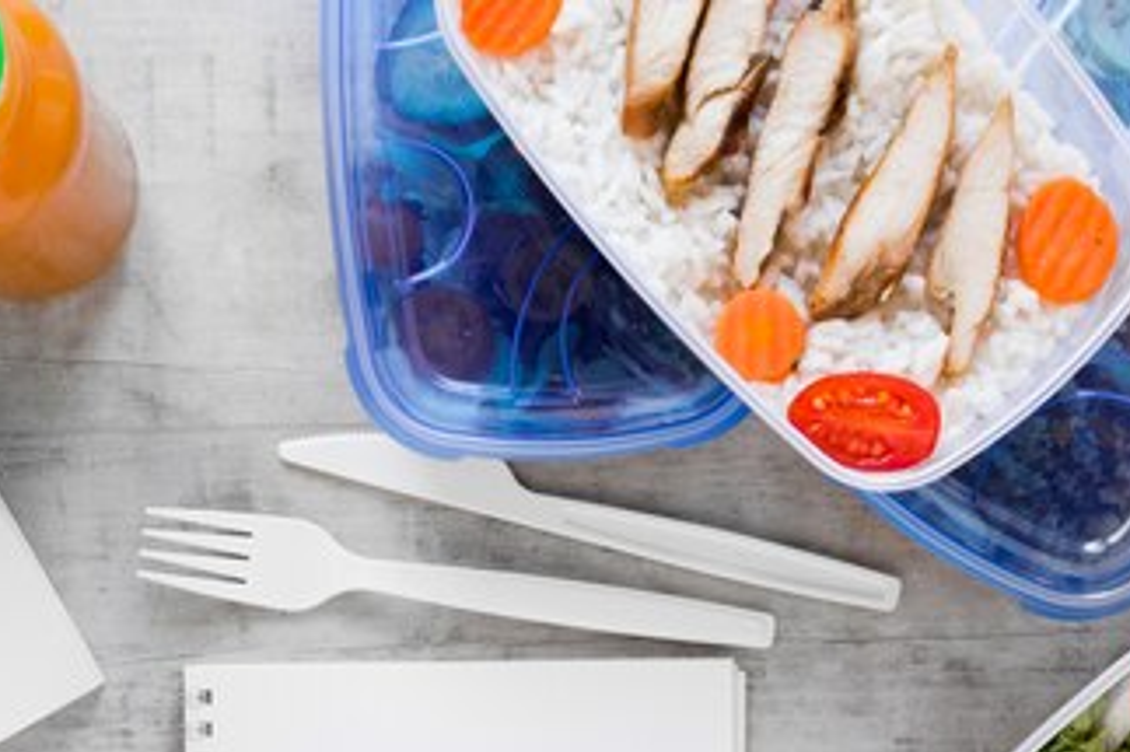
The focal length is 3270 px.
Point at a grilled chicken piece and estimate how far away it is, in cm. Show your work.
Location: (974, 239)
Edge pixels: (949, 376), (1005, 99)
Apparent size = √((1005 − 949)² + (376 − 99)²) = 283 px
Actual size ≈ 6.8 cm
Depth = focal length × actual size / apparent size = 3270 × 6.8 / 283 = 78.6 cm
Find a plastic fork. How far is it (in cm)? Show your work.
Location: (341, 571)
Edge pixels: (145, 536), (767, 634)
Apparent size = √((767 − 145)² + (634 − 536)²) = 630 px
Actual size ≈ 17.2 cm
Depth = focal length × actual size / apparent size = 3270 × 17.2 / 630 = 89.3 cm
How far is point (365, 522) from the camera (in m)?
0.899
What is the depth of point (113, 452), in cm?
90.2
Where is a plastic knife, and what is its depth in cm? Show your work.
Location: (589, 522)
Edge pixels: (281, 445), (897, 599)
Apparent size = √((897 − 281)² + (599 − 445)²) = 635 px
Actual size ≈ 17.2 cm
Depth = focal length × actual size / apparent size = 3270 × 17.2 / 635 = 88.6 cm
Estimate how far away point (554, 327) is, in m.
0.856
